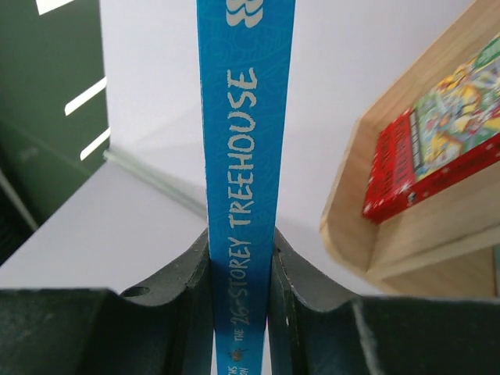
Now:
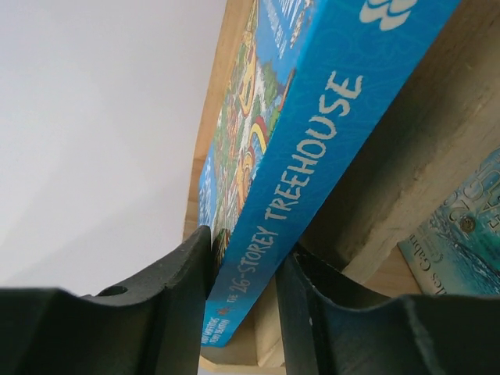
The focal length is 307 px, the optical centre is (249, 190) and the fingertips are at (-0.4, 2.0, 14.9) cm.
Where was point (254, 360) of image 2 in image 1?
[366, 265]
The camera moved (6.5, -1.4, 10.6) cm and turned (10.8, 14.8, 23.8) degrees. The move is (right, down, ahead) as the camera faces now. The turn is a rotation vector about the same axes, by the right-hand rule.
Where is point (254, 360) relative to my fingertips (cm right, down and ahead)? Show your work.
Same point in image 1: (366, 265)
Lens distortion: small
Without the rotation = (366, 265) rotated by (-10.8, -14.8, -23.8) degrees = (318, 283)
Parallax in y = 283 − 360 = -77 px
Pixels from centre = 283 − 190 = 93 px
Depth = (focal length × move down − pixels from centre × move ahead) ÷ parallax = (307 × (-1.4) − 93 × 10.6) ÷ (-77) = (-429.8 − 985.8) ÷ (-77) = -1415.6 ÷ (-77) = 18.4 cm
Right of the camera = (x − centre x) × depth ÷ focal length = (254 − 249) × 18.4 ÷ 307 = 0.3 cm
Down from the camera = (y − centre y) × depth ÷ focal length = (360 − 190) × 18.4 ÷ 307 = 10.2 cm
From the fingertips = (right, down, depth) − fingertips = (0.3, 10.2, 18.4) − (-0.4, 2.0, 14.9) = (0.7, 8.2, 3.5) cm
Between the fingers? no
